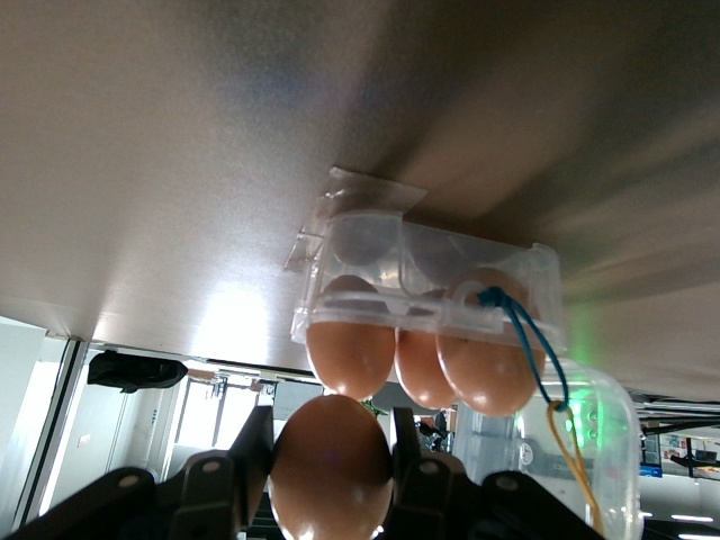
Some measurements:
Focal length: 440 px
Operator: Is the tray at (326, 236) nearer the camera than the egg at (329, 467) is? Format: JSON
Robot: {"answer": false}
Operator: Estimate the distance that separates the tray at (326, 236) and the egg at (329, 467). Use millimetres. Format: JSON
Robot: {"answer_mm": 77}
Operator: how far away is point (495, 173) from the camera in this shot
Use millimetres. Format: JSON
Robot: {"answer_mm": 116}
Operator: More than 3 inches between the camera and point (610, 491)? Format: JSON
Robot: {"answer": true}
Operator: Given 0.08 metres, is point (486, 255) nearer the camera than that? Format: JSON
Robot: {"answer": false}
